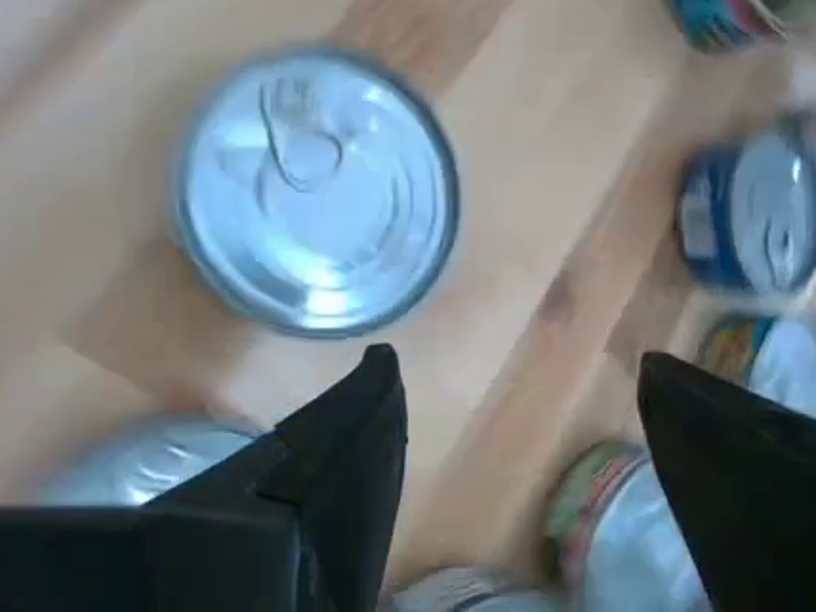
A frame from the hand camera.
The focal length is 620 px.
How far does the hand need to go straight ahead to be even with the silver-lidded tin seen at (319, 191)? Report lengths in centimetres. Roughly is fine. approx. 8 centimeters
How far must the end effector travel sideways and vertically to aim directly at the silver-lidded tin seen at (319, 191)? Report lengths in centimetres. Roughly is fine. left by 6 centimeters, up by 1 centimeter
